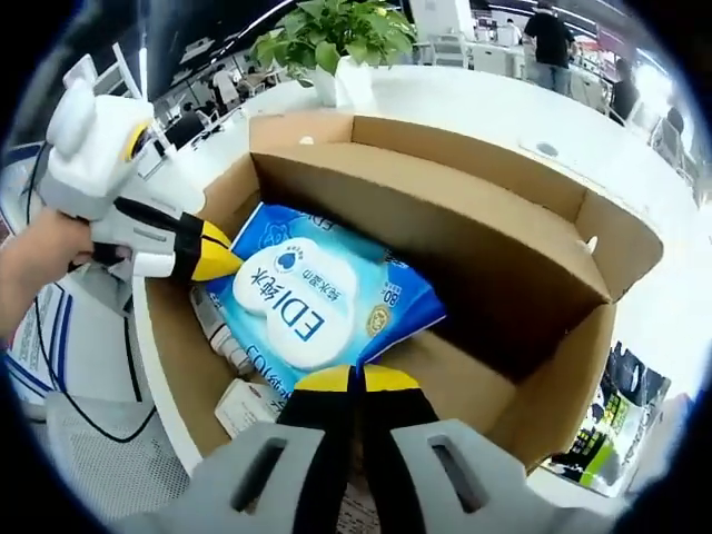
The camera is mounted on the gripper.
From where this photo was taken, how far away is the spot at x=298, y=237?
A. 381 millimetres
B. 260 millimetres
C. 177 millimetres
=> C. 177 millimetres
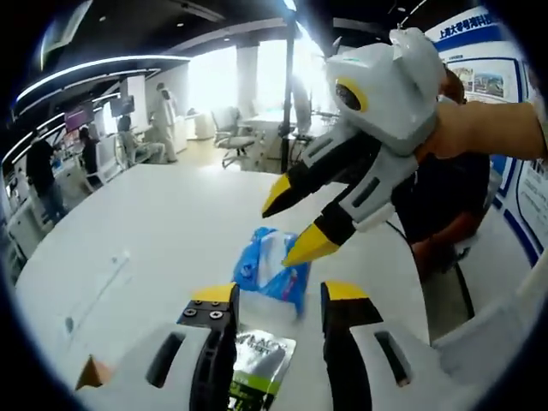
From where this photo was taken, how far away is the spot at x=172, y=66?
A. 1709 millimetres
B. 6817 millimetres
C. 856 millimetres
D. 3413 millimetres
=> D. 3413 millimetres
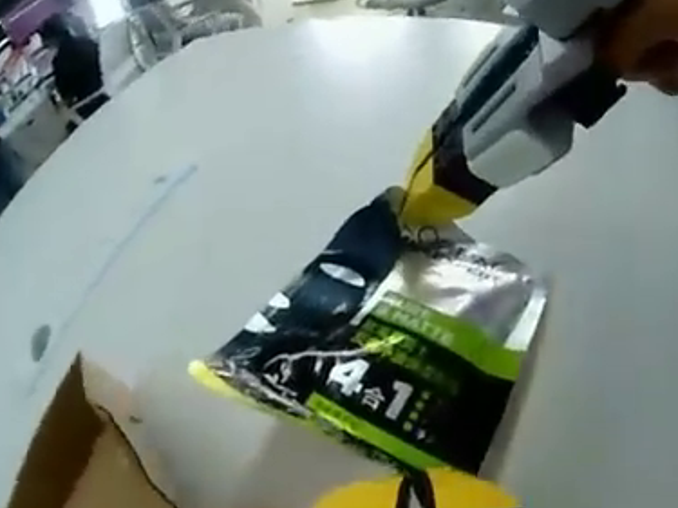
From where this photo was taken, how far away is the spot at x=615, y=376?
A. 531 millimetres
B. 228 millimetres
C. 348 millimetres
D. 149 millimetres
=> D. 149 millimetres
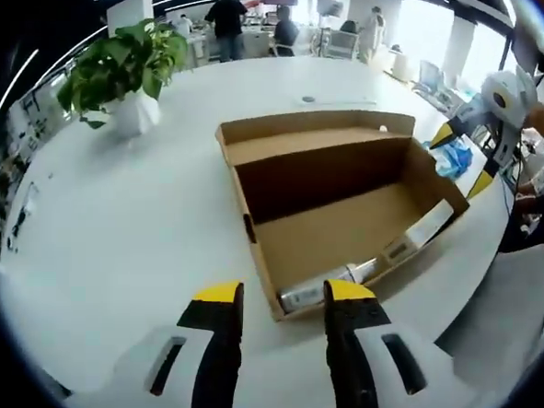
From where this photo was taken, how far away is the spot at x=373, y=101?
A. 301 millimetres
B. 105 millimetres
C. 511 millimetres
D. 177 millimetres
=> C. 511 millimetres
